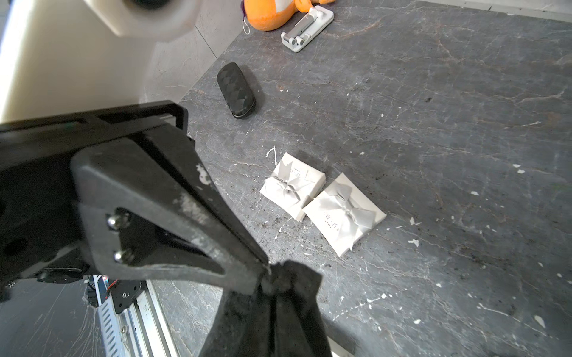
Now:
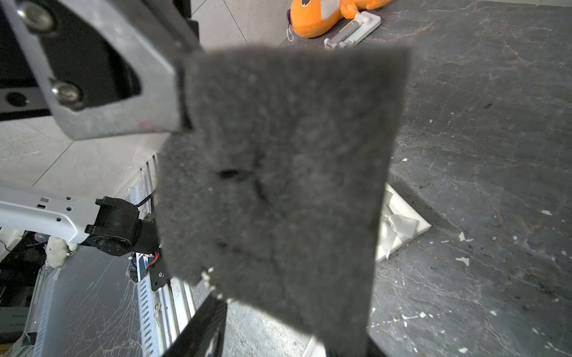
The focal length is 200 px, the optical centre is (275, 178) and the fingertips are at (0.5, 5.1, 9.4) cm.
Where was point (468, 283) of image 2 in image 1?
[419, 262]
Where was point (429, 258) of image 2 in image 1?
[386, 244]
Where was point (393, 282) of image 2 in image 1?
[358, 270]
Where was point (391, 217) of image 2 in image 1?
[352, 210]
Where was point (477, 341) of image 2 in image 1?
[427, 311]
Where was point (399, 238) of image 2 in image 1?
[360, 230]
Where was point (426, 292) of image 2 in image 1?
[385, 275]
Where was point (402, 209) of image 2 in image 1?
[361, 202]
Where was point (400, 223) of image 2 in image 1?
[360, 216]
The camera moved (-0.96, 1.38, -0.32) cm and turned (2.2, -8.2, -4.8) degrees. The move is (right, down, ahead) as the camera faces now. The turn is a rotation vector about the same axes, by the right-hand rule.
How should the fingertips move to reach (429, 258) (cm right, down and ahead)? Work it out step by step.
Match in image 1: (386, 244)
Lens distortion: small
With the camera's turn undone = (386, 244) rotated by (-2.2, 8.2, 4.8) degrees = (422, 271)
Shift in y = 271 - 258 = 13 px
Pixels from centre = 271 - 178 = 93 px
Depth = (focal length * move down - pixels from centre * move ahead) / shift = (200 * 1.38 - 93 * (-0.32)) / 13 = (276 - (-29.76)) / 13 = 305.76 / 13 = 23.5 cm
Right of the camera ≈ 18.1 cm
Down from the camera ≈ 8.8 cm
From the fingertips = (right, down, depth) - fingertips = (18.1, 8.8, 23.5) - (0.5, 5.1, 9.4) = (17.6, 3.7, 14.1) cm
Between the fingers? no
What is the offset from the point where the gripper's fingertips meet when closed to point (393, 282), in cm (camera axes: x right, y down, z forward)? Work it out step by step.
Match in image 1: (358, 270)
Lens distortion: small
With the camera's turn undone = (358, 270) rotated by (-2.2, 8.2, 4.8) degrees = (387, 295)
Shift in y = 295 - 282 = 13 px
Pixels from centre = 295 - 178 = 117 px
Depth = (focal length * move down - pixels from centre * move ahead) / shift = (200 * 1.38 - 117 * (-0.32)) / 13 = (276 - (-37.44)) / 13 = 313.44 / 13 = 24.1 cm
Right of the camera ≈ 14.2 cm
Down from the camera ≈ 11.7 cm
From the fingertips = (right, down, depth) - fingertips = (14.2, 11.7, 24.1) - (0.5, 5.1, 9.4) = (13.7, 6.6, 14.7) cm
Between the fingers? no
